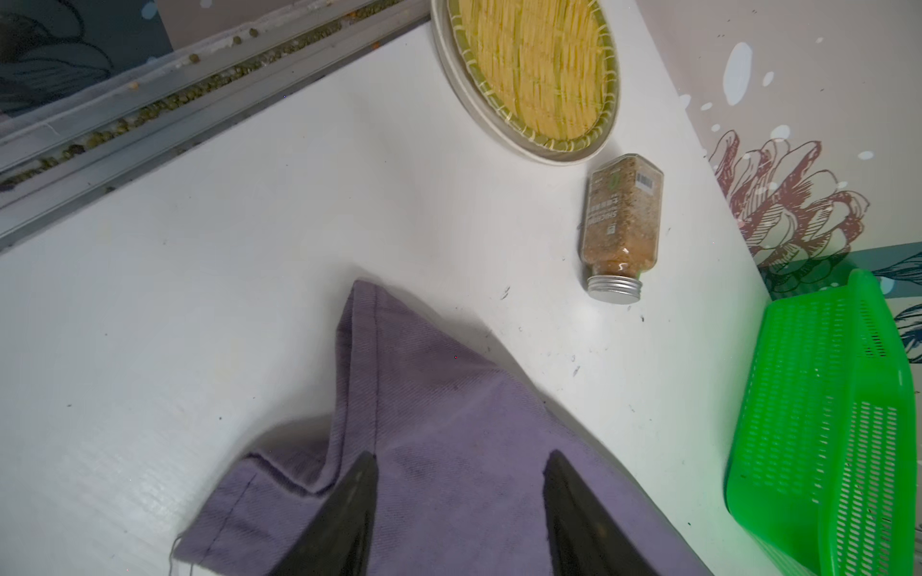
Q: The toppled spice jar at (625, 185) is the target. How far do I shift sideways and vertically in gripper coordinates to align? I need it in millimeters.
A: right 140 mm, up 33 mm
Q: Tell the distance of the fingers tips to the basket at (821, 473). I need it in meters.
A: 0.439 m
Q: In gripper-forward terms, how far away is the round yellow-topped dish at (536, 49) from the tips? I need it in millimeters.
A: 274 mm
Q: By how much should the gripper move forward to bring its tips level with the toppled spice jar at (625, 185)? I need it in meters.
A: 0.214 m
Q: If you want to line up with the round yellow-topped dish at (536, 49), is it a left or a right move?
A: right
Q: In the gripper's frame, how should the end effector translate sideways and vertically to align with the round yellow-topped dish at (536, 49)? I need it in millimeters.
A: right 67 mm, up 130 mm
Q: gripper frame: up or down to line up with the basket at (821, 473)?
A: down
